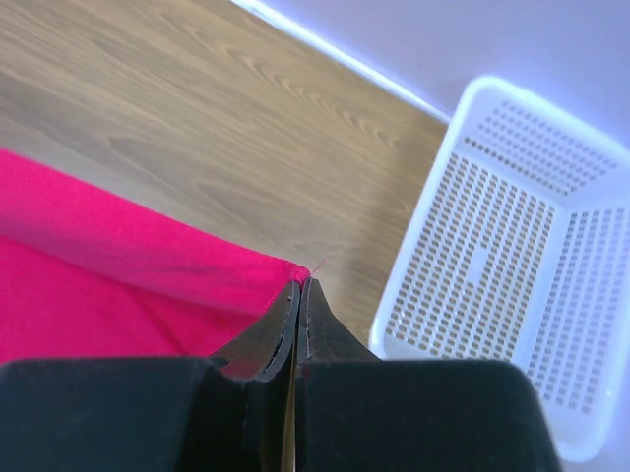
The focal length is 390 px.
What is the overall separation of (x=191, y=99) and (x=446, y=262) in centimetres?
36.9

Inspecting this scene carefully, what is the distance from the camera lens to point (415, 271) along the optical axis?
0.48m

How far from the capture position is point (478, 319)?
0.49 meters

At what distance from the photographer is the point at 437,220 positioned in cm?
49.7

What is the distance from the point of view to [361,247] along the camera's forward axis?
47.5 centimetres

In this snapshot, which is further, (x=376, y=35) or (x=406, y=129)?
(x=406, y=129)

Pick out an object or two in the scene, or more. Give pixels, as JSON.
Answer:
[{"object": "cloth", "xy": [118, 256]}]

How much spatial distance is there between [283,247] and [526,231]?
333mm

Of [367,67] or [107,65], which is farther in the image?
[367,67]

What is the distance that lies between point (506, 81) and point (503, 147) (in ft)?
0.29

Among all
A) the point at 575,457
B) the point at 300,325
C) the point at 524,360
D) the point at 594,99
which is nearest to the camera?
the point at 300,325

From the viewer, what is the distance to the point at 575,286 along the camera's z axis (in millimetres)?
463

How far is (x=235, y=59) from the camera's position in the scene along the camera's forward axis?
1.577 ft

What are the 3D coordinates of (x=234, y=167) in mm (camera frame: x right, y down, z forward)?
(-97, -84, 457)

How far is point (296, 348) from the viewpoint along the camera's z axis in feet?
0.28

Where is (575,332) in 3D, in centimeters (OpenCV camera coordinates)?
(29.5, 10.7, 43.9)

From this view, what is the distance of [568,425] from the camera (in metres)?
0.39

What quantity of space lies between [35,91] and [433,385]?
20.93 inches
